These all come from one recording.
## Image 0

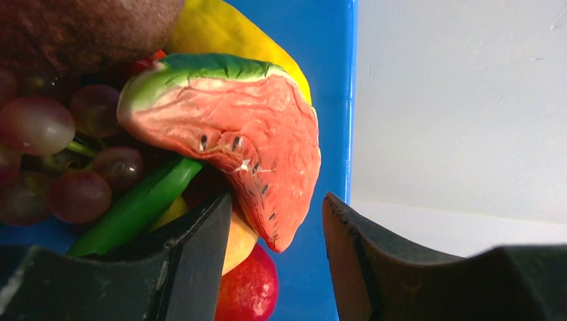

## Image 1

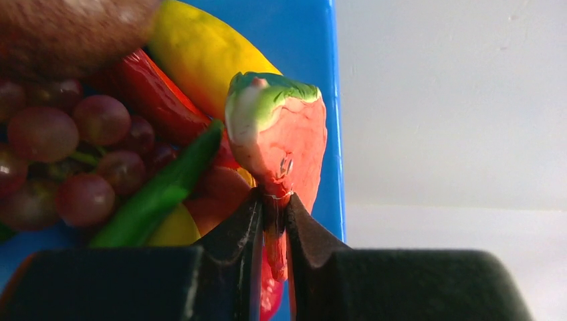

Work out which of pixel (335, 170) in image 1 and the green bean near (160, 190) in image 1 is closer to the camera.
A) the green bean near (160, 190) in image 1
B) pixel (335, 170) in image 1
A)
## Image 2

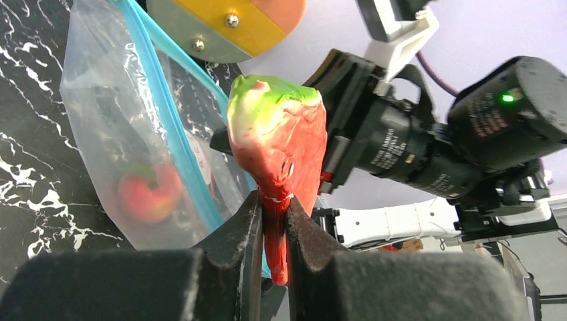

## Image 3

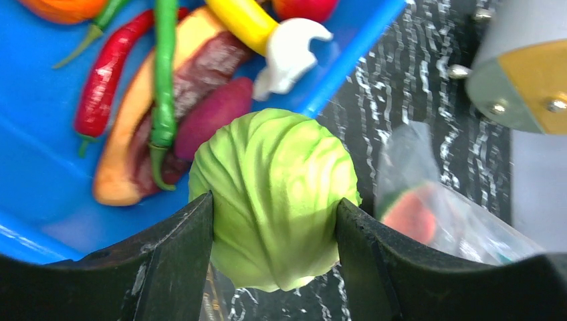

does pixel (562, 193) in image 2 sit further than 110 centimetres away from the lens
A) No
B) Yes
A)
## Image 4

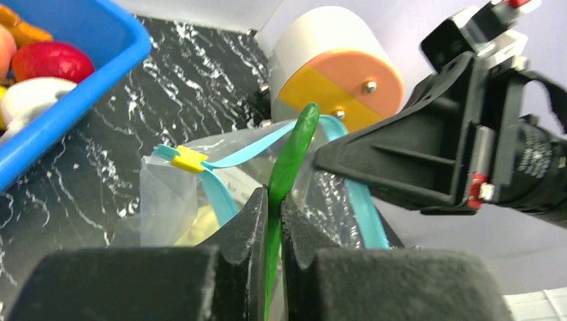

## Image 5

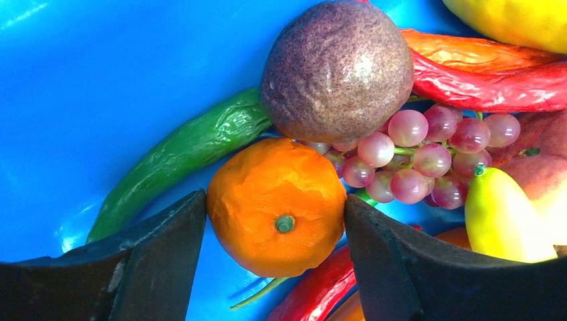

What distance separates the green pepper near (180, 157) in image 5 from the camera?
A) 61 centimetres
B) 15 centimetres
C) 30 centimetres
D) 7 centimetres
B)
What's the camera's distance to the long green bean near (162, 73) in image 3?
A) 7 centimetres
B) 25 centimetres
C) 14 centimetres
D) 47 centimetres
B)
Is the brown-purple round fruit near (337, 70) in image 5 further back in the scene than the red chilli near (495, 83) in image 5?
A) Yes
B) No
B)
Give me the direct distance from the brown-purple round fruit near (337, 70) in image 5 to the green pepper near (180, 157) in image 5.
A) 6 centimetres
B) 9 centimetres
B)
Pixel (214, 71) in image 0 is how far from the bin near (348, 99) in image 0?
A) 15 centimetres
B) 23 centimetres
A)
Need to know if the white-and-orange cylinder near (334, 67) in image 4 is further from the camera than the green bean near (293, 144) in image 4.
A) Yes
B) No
A)
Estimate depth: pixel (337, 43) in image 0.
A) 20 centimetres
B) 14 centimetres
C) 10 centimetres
A)
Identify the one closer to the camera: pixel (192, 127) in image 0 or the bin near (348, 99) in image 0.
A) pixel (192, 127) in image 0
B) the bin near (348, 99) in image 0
A)
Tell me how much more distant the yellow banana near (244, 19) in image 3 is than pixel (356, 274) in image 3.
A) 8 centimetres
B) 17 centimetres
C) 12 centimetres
B)
